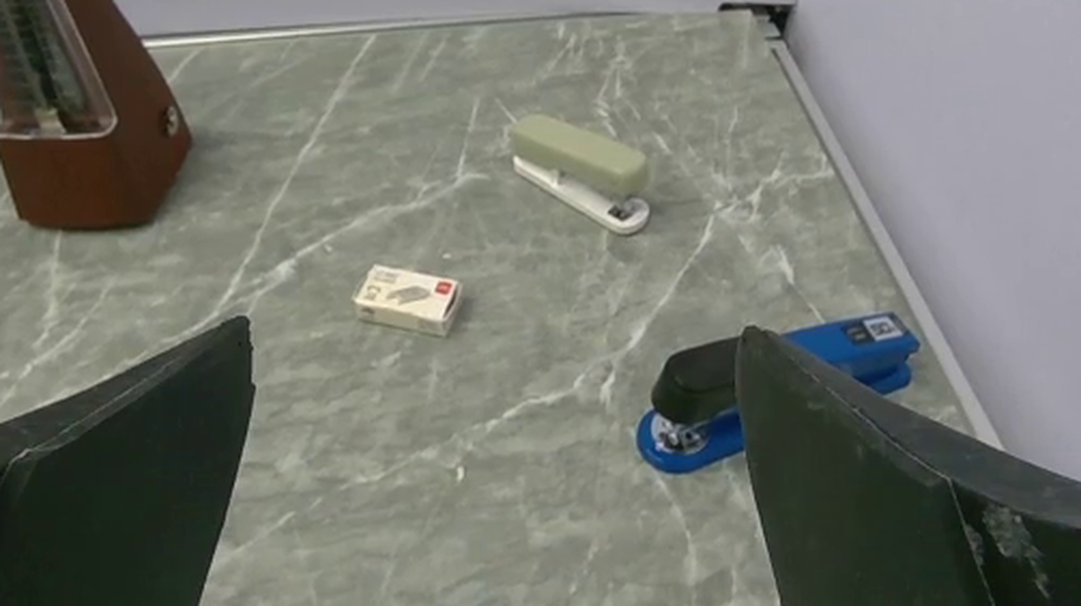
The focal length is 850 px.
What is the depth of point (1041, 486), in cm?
8.0
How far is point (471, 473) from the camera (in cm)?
42.5
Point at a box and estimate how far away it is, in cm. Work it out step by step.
Pixel: (407, 299)
Edge pixels: (359, 290), (456, 309)
Size in pixels = sqrt((456 - 359)^2 + (309 - 290)^2) = 99 px
Real size ≈ 5.8 cm
Distance from the camera = focal length * real size / size in pixels = 850 * 5.8 / 99 = 49.8 cm
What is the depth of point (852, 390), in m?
0.112
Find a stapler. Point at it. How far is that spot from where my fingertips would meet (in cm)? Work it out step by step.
Where the fingertips would meet: at (489, 345), depth ≈ 14.9 cm
Stapler: at (583, 168), depth ≈ 53.3 cm
Forward = object depth - fingertip depth = 53.3 - 14.9 = 38.4 cm
Right of the fingertips ≈ 4.5 cm
Down from the fingertips ≈ -6.4 cm
Total distance = sqrt(forward^2 + right^2 + down^2) = sqrt(38.4^2 + 4.5^2 + (-6.4)^2) = 39.2 cm
